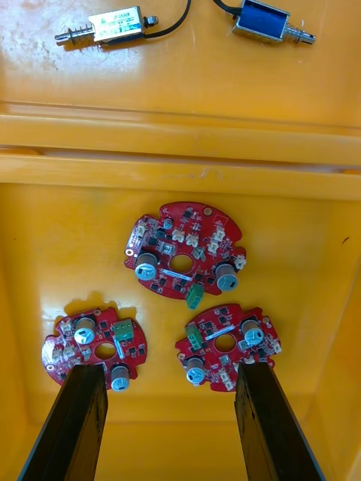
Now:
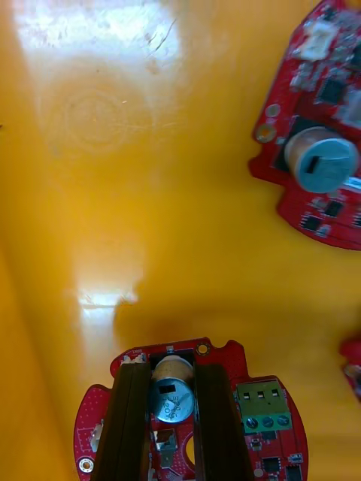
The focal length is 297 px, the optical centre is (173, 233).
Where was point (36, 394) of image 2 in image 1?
[14, 368]
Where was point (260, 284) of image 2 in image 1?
[134, 312]
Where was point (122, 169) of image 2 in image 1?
[69, 259]
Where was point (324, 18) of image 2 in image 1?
[145, 220]
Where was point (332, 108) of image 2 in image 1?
[154, 246]
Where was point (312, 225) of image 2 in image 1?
[154, 287]
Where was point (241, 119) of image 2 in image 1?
[121, 244]
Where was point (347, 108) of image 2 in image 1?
[159, 246]
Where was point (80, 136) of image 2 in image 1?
[51, 245]
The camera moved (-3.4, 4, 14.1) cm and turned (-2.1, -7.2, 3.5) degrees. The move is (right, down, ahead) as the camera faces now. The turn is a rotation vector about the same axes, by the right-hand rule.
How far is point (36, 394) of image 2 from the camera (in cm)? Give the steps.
Same point in image 1: (14, 368)
Lens distortion: small
Without the rotation = (14, 368) rotated by (2.1, 7.2, -3.5) degrees = (69, 356)
Shift in y = 356 - 394 = -38 px
Pixels from centre = 356 - 233 = 123 px
Depth = (focal length * move down - pixels from centre * move ahead) / shift = (297 * 4 - 123 * 14.1) / (-38) = (1188 - 1734.3) / (-38) = -546.3 / (-38) = 14.4 cm
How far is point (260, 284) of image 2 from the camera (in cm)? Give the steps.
Same point in image 1: (134, 312)
Lens distortion: small
Without the rotation = (134, 312) rotated by (2.1, 7.2, -3.5) degrees = (176, 301)
Shift in x = 176 - 260 = -84 px
Pixels from centre = 176 - 173 = 3 px
Depth = (focal length * move right - pixels from centre * move ahead) / shift = (297 * (-3.4) - 3 * 14.1) / (-84) = (-1009.8 - 42.3) / (-84) = -1052.1 / (-84) = 12.5 cm
